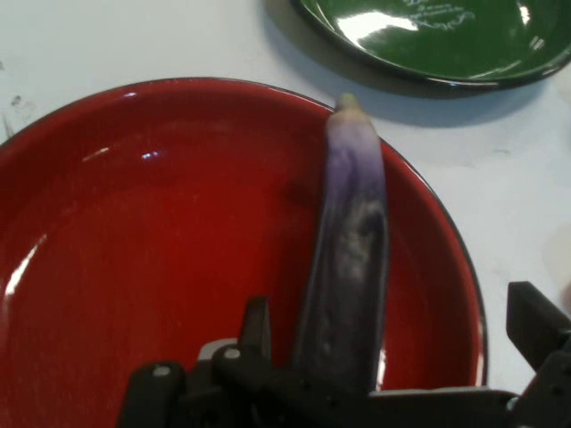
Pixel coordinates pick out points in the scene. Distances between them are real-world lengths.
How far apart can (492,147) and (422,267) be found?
0.372 ft

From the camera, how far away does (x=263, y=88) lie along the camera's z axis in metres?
0.291

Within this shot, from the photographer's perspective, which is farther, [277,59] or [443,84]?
[277,59]

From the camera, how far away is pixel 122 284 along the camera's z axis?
0.261 metres

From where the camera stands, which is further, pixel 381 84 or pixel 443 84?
pixel 381 84

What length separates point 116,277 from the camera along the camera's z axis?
26.3 centimetres

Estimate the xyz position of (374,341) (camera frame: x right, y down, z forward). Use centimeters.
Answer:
(3.5, 5.1, 21.5)

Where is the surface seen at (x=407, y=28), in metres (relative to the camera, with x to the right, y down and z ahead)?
(0.085, -0.130, 0.381)

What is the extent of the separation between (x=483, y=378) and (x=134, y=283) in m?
0.163

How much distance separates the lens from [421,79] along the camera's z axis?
32.4 cm

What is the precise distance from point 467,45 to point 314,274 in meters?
0.239

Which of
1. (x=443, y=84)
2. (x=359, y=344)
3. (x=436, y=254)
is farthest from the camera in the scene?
(x=443, y=84)

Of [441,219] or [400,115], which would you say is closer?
[441,219]

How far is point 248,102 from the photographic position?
0.292 meters

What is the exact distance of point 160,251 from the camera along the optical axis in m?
0.272

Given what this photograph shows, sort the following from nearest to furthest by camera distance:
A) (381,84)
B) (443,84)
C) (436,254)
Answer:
(436,254) → (443,84) → (381,84)

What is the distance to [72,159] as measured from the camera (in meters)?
0.278

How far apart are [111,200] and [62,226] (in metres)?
0.027

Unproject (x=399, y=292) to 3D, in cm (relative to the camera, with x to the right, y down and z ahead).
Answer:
(5.7, 4.0, 27.1)

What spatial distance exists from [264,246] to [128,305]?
0.073 meters

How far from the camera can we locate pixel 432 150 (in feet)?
1.083

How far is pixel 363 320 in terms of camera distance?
0.710 feet

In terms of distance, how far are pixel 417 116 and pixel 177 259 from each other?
177mm
